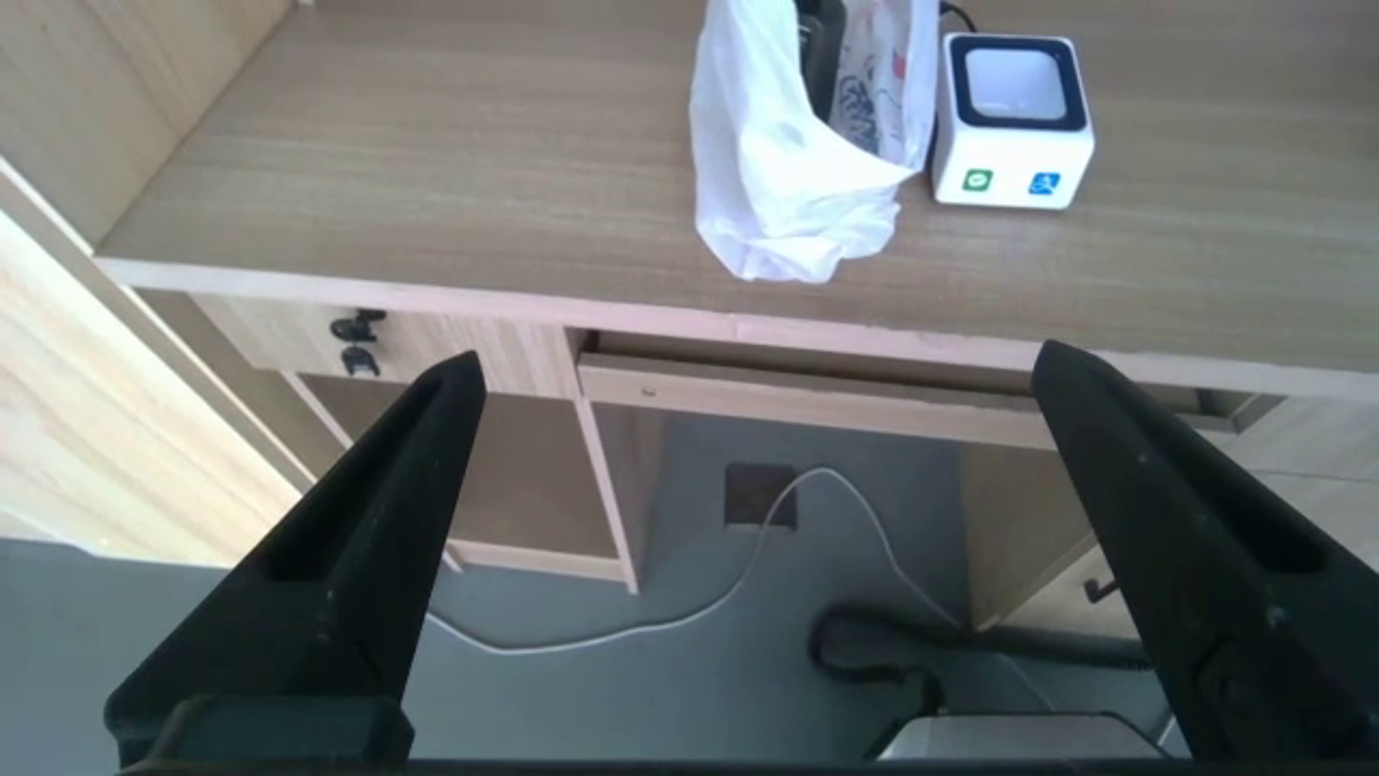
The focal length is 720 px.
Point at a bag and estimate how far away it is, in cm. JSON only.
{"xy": [798, 179], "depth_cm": 37.7}
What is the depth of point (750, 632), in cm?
102.6
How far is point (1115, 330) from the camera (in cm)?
44.3
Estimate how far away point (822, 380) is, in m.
0.54
